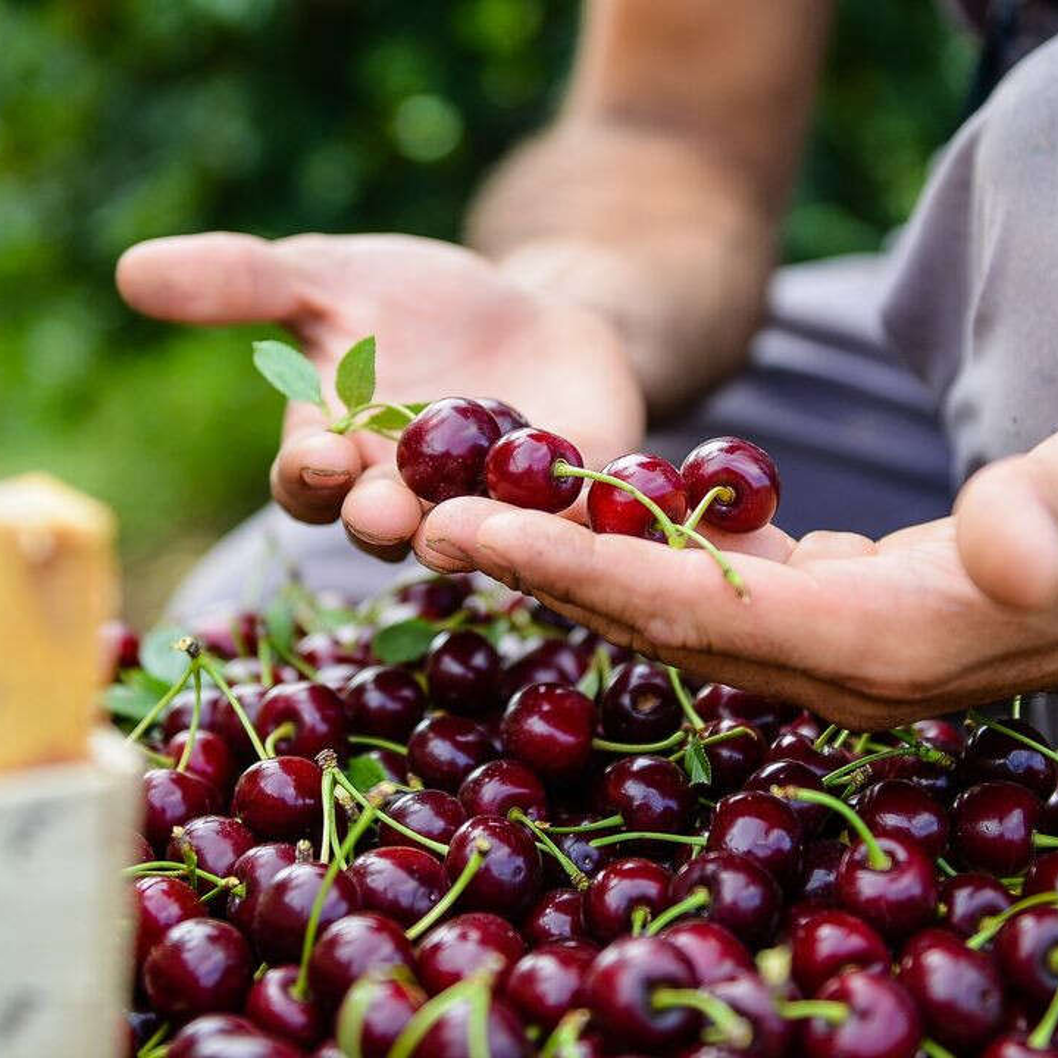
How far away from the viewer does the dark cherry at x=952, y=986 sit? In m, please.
approx. 0.393 m
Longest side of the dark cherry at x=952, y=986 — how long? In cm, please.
approx. 2.6 cm
